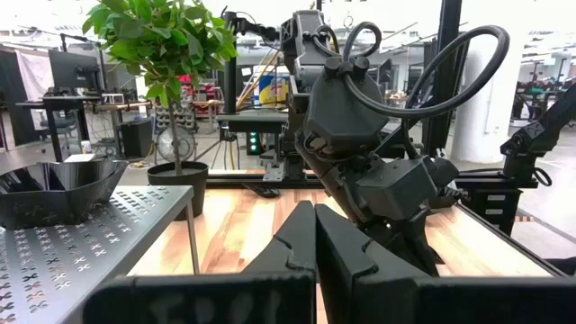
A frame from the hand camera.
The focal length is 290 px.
Operator: So which is further, point (517, 29) or point (73, 278)?
Robot: Point (517, 29)
Operator: What's the depth of point (34, 126) in this frame?
Robot: Approx. 4.03 metres
Operator: So how much further back is point (557, 23) than point (191, 36), then?
Robot: Approx. 3.14 metres
Operator: How far off is point (550, 29) from whoever took this picture?
Robot: Approx. 3.67 metres
Operator: Say the depth of point (13, 81).
Robot: Approx. 3.85 metres
